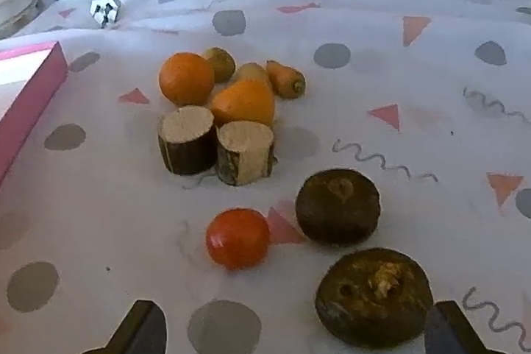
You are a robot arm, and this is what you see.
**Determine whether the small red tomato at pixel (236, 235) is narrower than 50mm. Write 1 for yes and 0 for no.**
1

